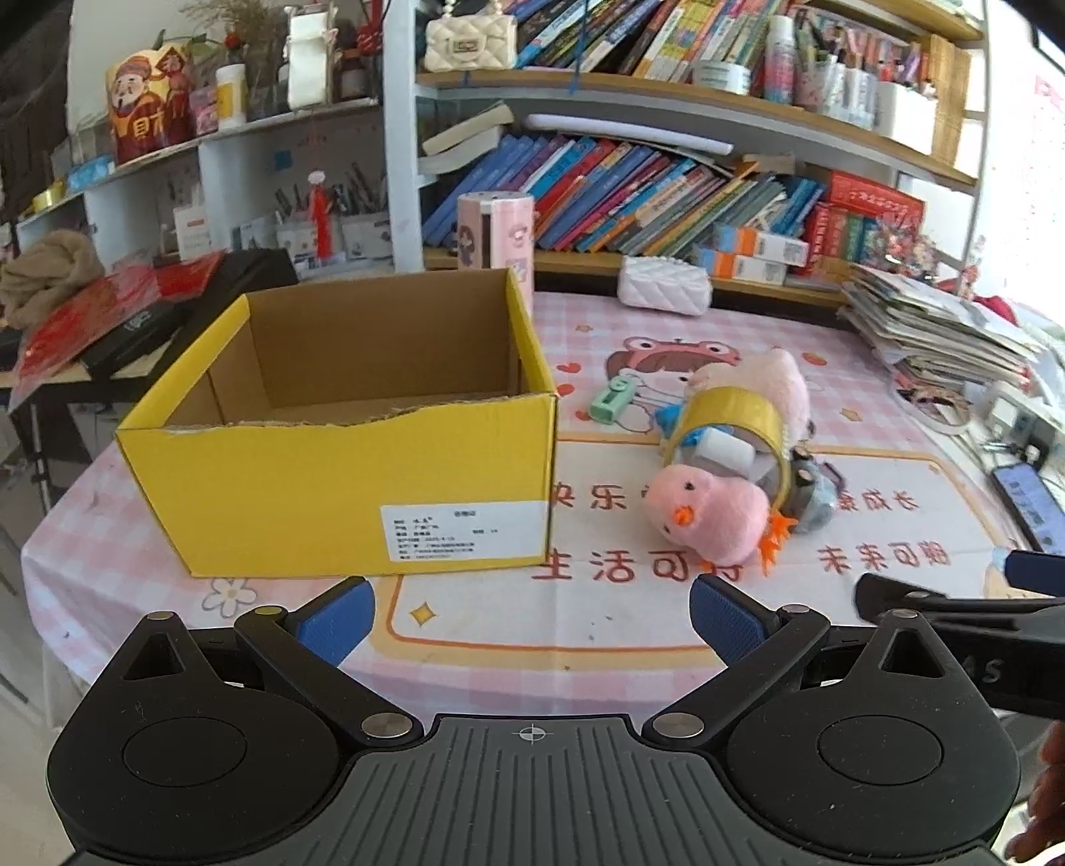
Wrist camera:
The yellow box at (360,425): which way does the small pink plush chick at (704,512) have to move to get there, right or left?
left
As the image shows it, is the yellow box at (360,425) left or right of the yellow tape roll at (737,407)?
left
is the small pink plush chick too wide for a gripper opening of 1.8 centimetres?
yes
